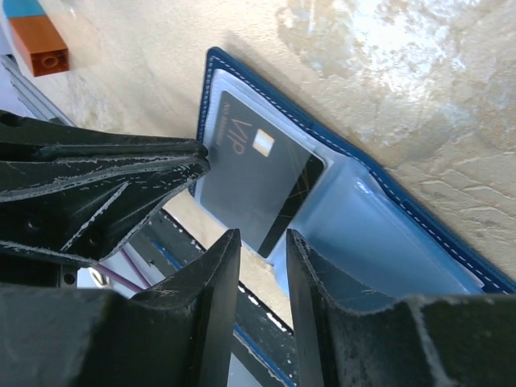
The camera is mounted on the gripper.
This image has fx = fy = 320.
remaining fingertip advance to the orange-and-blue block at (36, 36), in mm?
205
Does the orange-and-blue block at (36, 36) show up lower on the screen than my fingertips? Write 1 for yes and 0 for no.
0
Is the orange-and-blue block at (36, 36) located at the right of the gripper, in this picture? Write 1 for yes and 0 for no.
0
